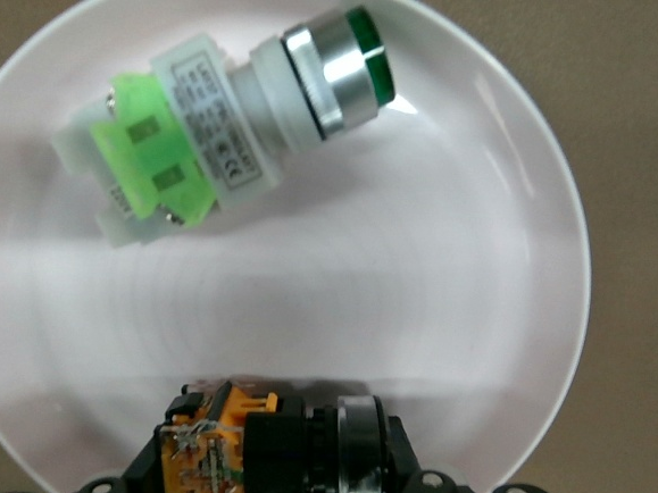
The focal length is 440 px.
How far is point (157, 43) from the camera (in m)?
0.112
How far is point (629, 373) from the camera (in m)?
0.147
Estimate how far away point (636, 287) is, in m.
0.138
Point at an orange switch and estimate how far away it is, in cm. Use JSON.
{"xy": [236, 470], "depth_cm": 12.3}
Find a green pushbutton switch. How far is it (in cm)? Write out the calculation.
Pixel: (233, 125)
Opposite edges: (98, 182), (379, 35)
Size in the image = √((379 − 98)² + (182 − 35)²) = 317 px
True size ≈ 7.7 cm
Depth = focal length × true size ÷ size in the image = 440 × 7.7 ÷ 317 = 10.7 cm
